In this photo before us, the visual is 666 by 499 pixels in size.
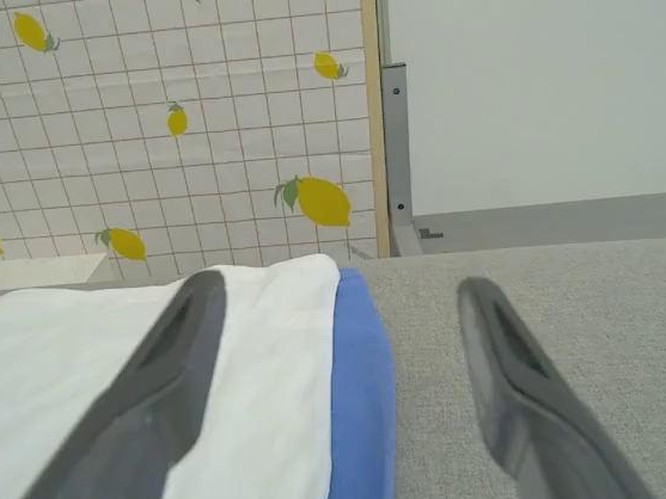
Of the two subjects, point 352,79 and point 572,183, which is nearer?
point 352,79

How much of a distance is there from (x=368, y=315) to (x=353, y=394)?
0.07 meters

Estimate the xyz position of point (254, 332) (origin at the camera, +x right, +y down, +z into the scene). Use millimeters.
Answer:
(-46, 49, 342)

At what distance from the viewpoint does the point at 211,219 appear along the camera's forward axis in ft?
3.07

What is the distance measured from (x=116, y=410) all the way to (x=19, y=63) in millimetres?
904

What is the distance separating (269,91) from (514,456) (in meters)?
0.80

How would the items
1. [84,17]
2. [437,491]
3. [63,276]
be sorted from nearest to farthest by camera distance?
[437,491]
[84,17]
[63,276]

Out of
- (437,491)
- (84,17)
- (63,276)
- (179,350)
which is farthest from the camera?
(63,276)

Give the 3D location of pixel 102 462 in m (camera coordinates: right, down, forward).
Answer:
(-0.027, 0.025, 0.069)

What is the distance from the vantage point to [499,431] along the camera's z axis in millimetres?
87

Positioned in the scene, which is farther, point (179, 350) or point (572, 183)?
point (572, 183)

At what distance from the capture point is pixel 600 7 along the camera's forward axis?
36.31 inches

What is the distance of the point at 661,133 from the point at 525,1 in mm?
341

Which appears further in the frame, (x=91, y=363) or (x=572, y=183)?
(x=572, y=183)

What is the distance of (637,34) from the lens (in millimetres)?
940

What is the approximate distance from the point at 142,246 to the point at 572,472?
954 millimetres

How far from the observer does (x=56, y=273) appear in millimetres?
923

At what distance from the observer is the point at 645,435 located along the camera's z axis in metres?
0.26

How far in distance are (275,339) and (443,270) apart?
0.14 metres

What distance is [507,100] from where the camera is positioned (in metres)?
1.00

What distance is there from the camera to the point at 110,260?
976 millimetres

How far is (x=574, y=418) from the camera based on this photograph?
3.09 inches

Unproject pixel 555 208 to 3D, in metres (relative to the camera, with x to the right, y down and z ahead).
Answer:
(0.428, -0.079, 1.137)
